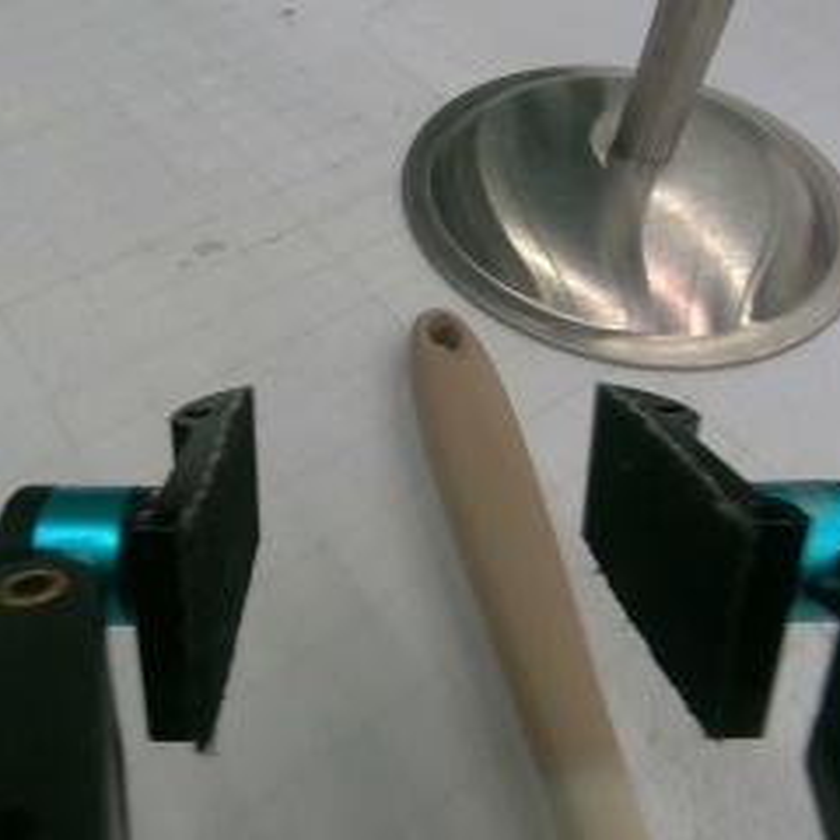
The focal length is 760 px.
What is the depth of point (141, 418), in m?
0.201
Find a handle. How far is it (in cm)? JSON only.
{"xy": [467, 418], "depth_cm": 18.2}
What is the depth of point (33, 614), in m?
0.062
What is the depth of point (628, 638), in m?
0.167
